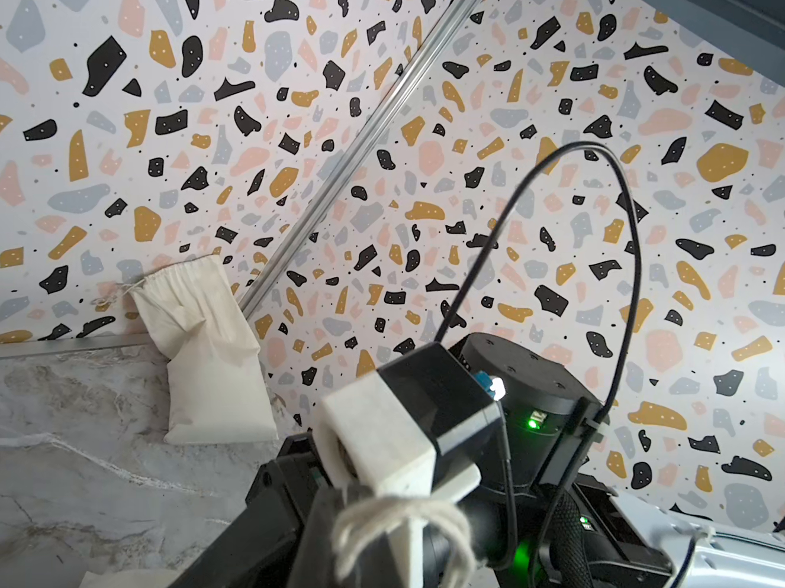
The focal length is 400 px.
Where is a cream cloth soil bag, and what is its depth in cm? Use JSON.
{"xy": [194, 320], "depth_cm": 64.8}
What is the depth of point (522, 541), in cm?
19.9
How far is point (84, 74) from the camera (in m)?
0.39
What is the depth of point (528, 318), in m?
0.72
